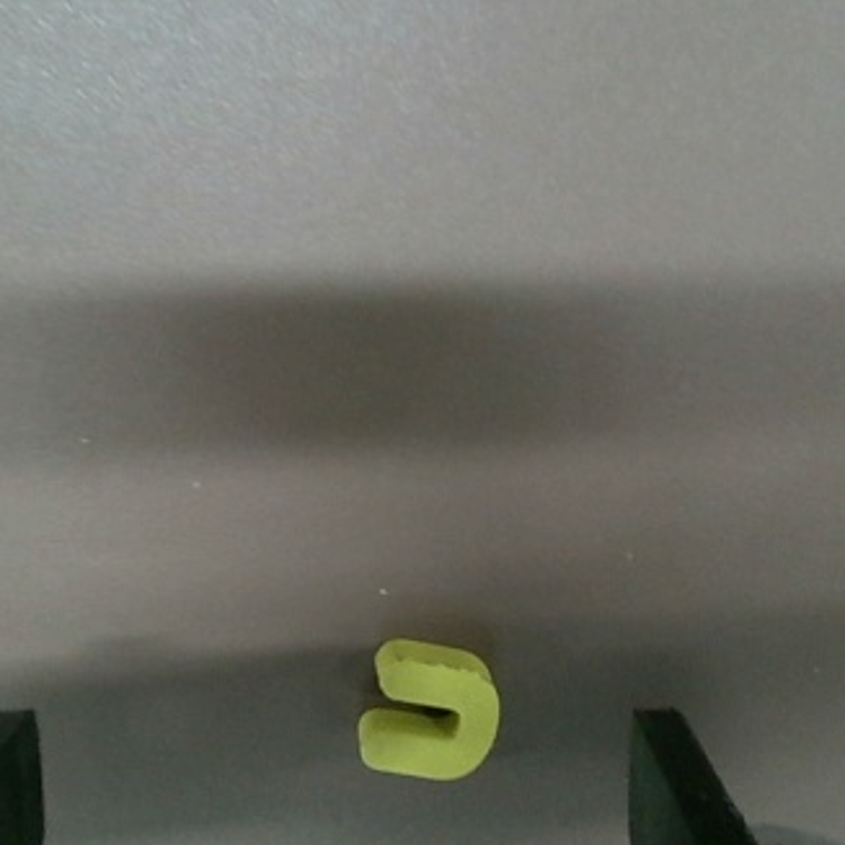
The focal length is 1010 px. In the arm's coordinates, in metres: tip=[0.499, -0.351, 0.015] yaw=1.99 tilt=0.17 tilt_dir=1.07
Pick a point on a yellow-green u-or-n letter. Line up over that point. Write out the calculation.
Yellow-green u-or-n letter: pixel (427, 711)
Where the gripper would land: (332, 654)
Offset right in the image ~ 0.018 m
Offset up in the image ~ -0.013 m
Image right, in the arm's axes = (cos(yaw), sin(yaw)) = (cos(1.99), sin(1.99)) = (-0.407, 0.913)
Image up, in the arm's axes = (-sin(yaw), cos(yaw)) = (-0.913, -0.407)
Move = offset right * image right + offset up * image up = 0.018 * (-0.407, 0.913) + (-0.013) * (-0.913, -0.407) = (0.005, 0.022) m
Target = tip + move = (0.499, -0.351) + (0.005, 0.022) = (0.504, -0.329) m
Length of the move = sqrt(0.005**2 + 0.022**2) = 0.023 m
Lined up already (within 0.02 m)? 0.023 >= 0.02, so no
